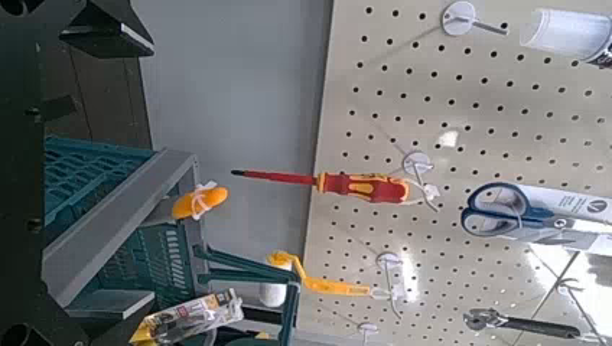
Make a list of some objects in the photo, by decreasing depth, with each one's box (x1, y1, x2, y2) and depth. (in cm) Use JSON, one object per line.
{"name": "white pegboard hook", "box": [358, 323, 380, 346], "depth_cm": 58.4}
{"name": "white pegboard hook", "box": [377, 252, 403, 320], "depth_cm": 50.2}
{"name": "yellow tool", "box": [267, 251, 371, 297], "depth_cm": 43.4}
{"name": "pliers", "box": [463, 309, 580, 339], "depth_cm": 42.8}
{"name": "white pegboard hook", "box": [403, 151, 440, 212], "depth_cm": 41.6}
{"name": "clear plastic package", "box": [130, 288, 244, 345], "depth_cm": 39.5}
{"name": "beige pegboard", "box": [299, 0, 612, 345], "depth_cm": 37.4}
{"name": "orange handled tool", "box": [231, 170, 410, 203], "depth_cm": 35.0}
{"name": "blue scissors", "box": [462, 183, 612, 245], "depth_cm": 34.0}

